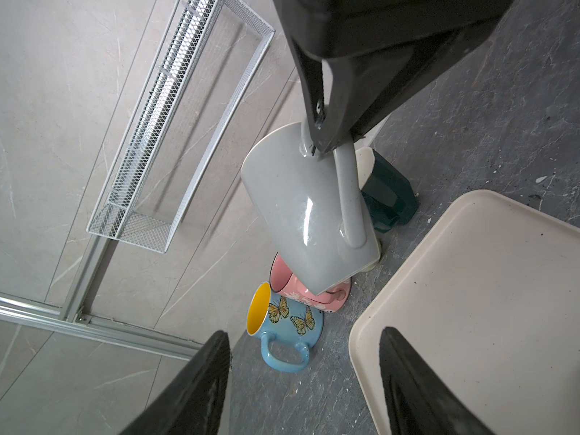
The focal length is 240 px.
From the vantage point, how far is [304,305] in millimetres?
435

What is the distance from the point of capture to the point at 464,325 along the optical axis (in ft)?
0.81

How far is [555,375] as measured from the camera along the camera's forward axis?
180 mm

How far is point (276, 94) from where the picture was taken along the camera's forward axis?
524 millimetres

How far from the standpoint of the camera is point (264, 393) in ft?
1.69

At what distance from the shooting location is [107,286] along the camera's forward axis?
66.7 centimetres

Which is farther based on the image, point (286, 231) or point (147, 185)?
point (147, 185)

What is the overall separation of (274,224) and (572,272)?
250 mm

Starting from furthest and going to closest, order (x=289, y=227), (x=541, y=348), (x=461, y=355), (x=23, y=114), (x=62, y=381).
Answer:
(x=62, y=381) > (x=23, y=114) > (x=461, y=355) > (x=541, y=348) > (x=289, y=227)

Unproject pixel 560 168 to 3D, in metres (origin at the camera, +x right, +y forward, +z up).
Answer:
(0.268, 0.223, 0.045)

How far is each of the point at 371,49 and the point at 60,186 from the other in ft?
2.32

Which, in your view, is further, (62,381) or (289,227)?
(62,381)

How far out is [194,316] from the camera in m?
0.76

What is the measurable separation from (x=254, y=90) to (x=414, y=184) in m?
0.37

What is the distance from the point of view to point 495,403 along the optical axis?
8.06 inches

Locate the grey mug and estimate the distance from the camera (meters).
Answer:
(306,211), 0.149 meters

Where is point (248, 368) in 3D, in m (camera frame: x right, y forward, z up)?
(-0.100, 0.624, -0.349)

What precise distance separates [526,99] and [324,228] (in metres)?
0.33
